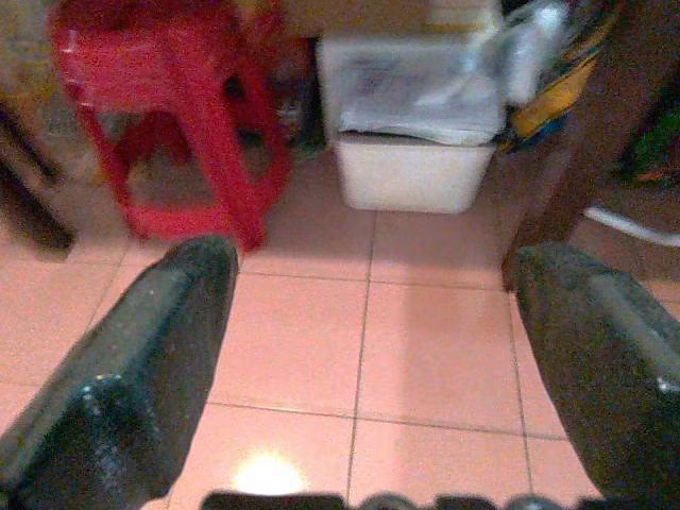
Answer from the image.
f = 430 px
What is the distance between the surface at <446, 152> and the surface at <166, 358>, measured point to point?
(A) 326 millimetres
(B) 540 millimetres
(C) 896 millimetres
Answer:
(C) 896 millimetres
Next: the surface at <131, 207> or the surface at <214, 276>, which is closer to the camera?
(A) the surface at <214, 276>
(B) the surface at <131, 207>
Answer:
(A) the surface at <214, 276>
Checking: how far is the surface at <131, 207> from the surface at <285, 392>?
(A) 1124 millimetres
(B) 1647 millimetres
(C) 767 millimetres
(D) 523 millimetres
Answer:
(D) 523 millimetres
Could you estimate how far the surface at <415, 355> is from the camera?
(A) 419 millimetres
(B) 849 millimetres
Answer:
(B) 849 millimetres
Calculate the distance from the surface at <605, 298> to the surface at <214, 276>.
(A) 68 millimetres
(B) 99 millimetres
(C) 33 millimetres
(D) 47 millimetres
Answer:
(A) 68 millimetres
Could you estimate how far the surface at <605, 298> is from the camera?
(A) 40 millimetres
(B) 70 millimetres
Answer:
(B) 70 millimetres
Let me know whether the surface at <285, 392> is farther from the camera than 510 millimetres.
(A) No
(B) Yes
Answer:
(B) Yes
